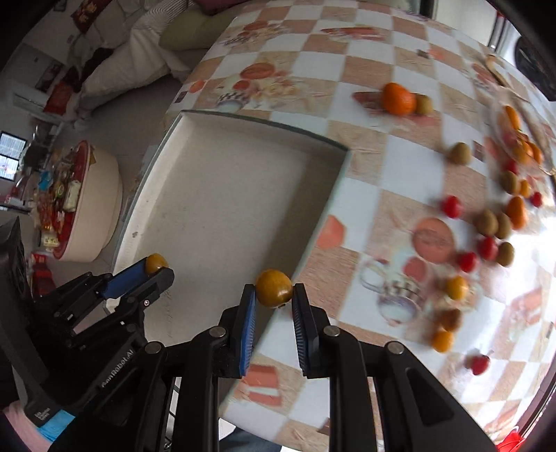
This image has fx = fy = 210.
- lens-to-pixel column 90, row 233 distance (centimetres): 86
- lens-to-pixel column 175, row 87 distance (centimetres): 106
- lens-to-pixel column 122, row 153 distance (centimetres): 113
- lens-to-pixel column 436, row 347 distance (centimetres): 13
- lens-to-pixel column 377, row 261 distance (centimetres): 17
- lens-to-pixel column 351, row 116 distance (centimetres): 19
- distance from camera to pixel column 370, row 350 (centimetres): 7
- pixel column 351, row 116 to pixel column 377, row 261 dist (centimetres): 15
